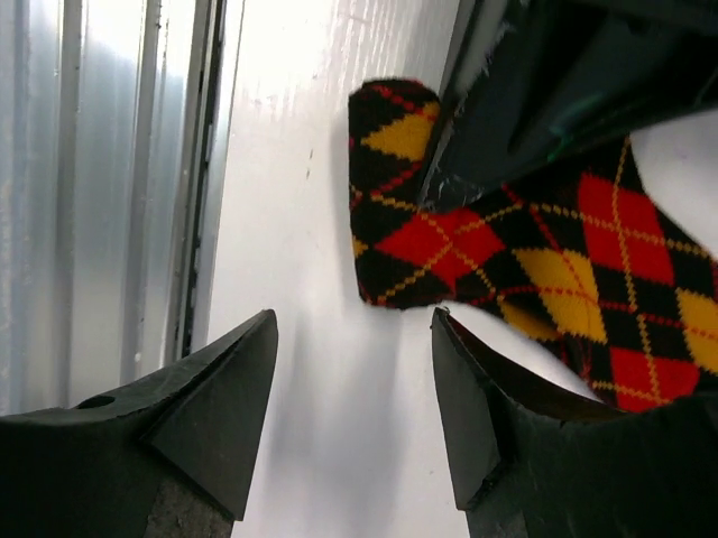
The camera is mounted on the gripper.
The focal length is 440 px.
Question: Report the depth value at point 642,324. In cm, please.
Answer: I'd say 18.3 centimetres.

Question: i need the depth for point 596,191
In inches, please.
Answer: 6.7 inches or so.

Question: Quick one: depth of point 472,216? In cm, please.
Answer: Estimated at 17.3 centimetres.

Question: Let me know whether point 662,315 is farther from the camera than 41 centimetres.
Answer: no

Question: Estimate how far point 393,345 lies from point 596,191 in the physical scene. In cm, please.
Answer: I'd say 10.4 centimetres.

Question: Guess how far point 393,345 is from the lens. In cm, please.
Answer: Looks like 19.4 centimetres.

